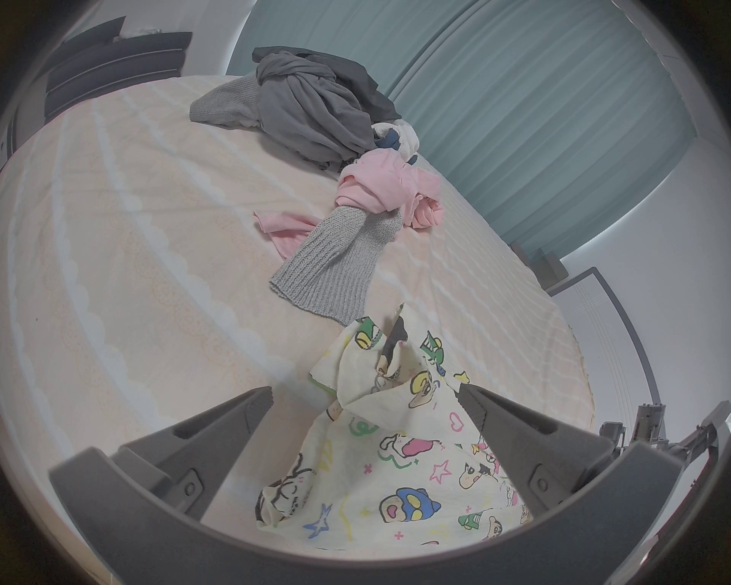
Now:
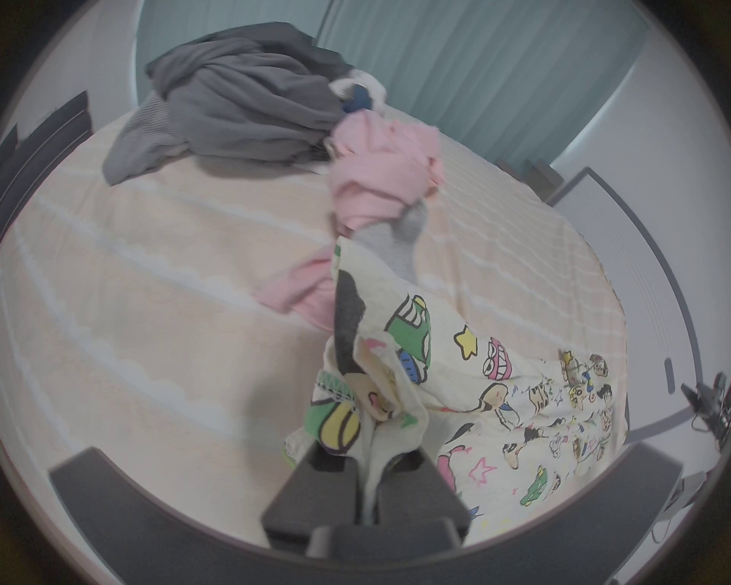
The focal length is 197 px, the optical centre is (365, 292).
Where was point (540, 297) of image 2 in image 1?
[502, 352]
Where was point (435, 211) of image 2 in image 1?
[421, 243]
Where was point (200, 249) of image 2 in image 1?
[236, 185]
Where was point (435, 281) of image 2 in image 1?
[395, 283]
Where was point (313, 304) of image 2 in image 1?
[287, 243]
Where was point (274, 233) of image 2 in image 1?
[289, 200]
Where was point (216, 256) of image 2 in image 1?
[244, 194]
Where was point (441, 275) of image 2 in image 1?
[403, 282]
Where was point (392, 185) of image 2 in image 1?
[375, 186]
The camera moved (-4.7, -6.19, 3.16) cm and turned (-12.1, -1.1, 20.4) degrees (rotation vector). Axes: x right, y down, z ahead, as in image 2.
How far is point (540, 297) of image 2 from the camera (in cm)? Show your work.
Same point in image 1: (502, 352)
Lens distortion: too large to triangulate
Depth ≈ 29.7 cm
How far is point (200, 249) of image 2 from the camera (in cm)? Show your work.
Same point in image 1: (236, 185)
Lens distortion: too large to triangulate
Depth ≈ 12.7 cm
